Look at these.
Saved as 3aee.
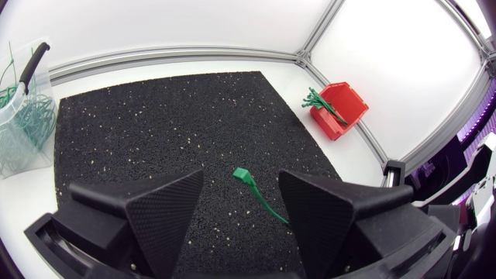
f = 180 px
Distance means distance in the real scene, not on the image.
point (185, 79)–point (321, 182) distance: 414 millimetres
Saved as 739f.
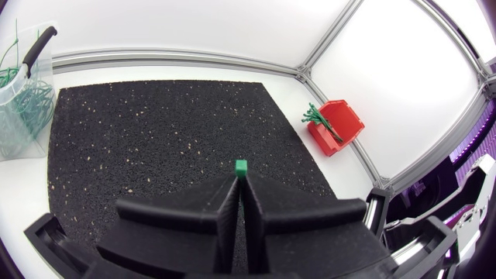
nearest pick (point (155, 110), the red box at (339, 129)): point (155, 110)
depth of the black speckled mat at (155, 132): 296 millimetres
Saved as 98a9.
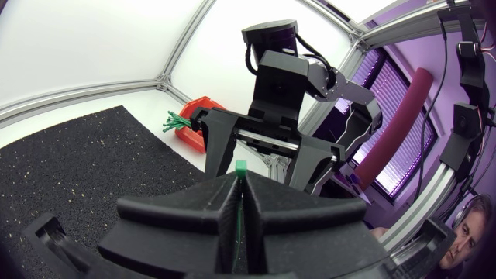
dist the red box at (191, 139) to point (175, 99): 385 millimetres
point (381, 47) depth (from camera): 1813 millimetres
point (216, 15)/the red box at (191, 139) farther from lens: point (216, 15)
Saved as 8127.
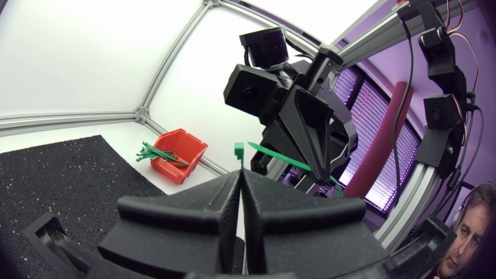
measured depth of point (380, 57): 1662 millimetres
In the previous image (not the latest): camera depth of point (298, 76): 132 millimetres
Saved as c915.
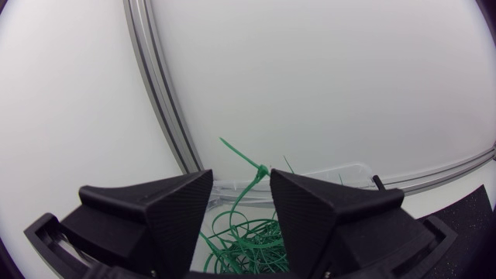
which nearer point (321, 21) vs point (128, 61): point (321, 21)
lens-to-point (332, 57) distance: 242 millimetres
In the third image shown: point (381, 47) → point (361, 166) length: 1794 millimetres
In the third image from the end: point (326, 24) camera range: 651 millimetres
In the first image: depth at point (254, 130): 398 millimetres
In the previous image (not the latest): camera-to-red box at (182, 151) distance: 723 millimetres
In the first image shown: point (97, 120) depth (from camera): 259 millimetres
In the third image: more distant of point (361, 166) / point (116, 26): point (361, 166)
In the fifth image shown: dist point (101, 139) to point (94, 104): 56 millimetres
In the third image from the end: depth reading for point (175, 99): 837 millimetres
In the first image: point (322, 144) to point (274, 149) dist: 197 millimetres
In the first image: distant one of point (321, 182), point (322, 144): point (322, 144)
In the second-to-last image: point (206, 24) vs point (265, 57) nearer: point (265, 57)
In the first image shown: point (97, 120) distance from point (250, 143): 322 millimetres
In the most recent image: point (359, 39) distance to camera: 211 millimetres
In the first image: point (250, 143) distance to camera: 371 millimetres
